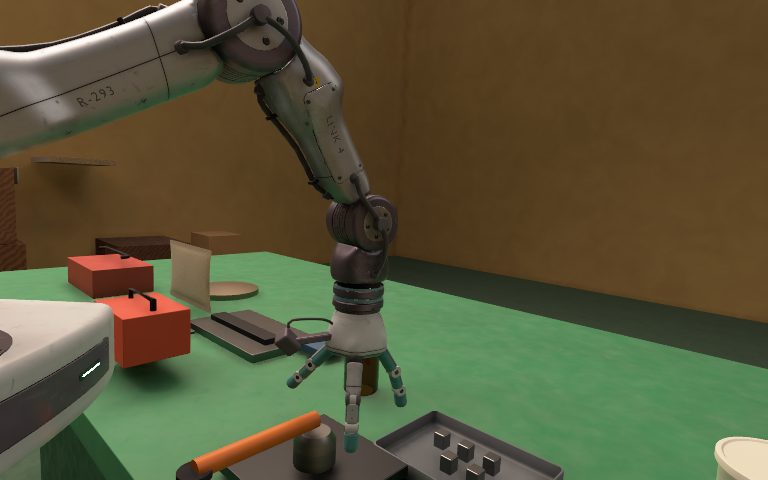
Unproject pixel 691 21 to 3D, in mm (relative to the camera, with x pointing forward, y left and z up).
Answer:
(5224, -3532, 2510)

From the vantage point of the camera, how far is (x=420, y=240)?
8.10 meters

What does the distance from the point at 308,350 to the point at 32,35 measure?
5092mm

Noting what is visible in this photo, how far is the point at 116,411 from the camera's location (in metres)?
0.75

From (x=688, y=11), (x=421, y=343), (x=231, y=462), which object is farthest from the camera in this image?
(x=688, y=11)

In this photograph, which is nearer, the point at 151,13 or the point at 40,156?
the point at 151,13

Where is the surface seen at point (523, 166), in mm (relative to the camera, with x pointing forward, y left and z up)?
(6706, -2057, 1084)

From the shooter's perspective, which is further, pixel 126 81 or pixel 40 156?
pixel 40 156

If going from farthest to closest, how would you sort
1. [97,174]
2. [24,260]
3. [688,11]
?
[688,11] > [97,174] > [24,260]

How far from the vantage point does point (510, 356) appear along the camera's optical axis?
1090 millimetres

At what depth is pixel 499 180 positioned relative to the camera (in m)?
6.98

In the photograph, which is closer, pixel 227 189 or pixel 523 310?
pixel 523 310

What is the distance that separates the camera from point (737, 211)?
5.02 metres

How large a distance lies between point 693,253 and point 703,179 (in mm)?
859

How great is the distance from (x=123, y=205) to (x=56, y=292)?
408.9cm

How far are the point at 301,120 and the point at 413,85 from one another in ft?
26.43

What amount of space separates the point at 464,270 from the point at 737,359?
393.9 cm

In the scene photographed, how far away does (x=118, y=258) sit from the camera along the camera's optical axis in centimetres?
162.6

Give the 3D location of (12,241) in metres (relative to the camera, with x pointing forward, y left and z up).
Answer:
(3.631, 2.966, -0.012)

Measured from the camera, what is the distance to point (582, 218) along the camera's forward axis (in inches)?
242.63

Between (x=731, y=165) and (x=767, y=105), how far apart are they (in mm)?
671

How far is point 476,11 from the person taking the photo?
711.4cm

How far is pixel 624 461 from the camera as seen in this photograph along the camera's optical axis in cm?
67.5
